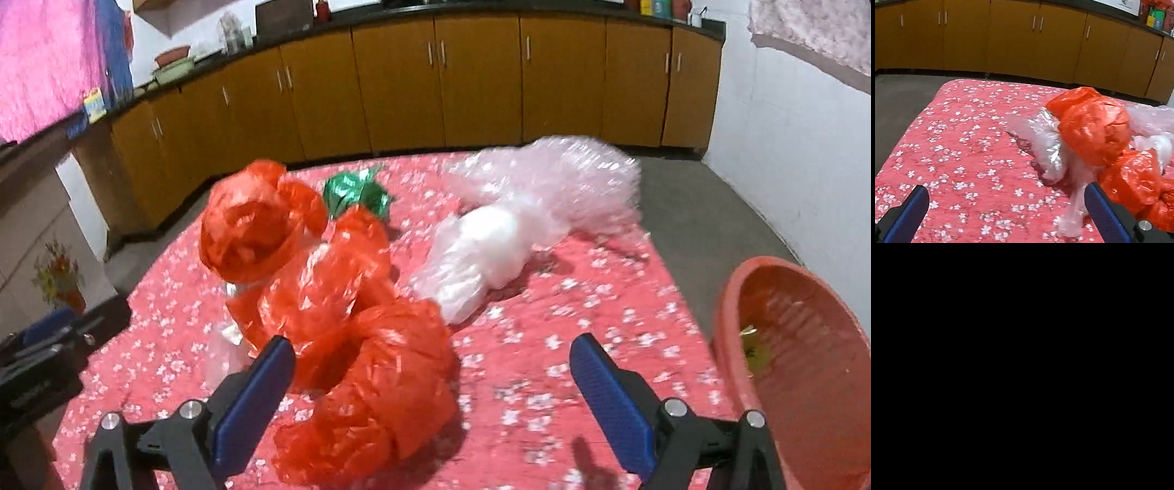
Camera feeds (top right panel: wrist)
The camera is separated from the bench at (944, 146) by 248 millimetres.
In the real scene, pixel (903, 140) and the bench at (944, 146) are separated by 67 millimetres, point to point.
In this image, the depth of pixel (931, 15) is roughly 1237 millimetres.
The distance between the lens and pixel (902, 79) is 1485 millimetres.
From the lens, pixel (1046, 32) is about 1374 millimetres away.
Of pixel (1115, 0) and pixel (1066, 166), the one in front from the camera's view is pixel (1066, 166).
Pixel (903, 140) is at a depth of 244 millimetres.
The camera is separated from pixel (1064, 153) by 221 millimetres.
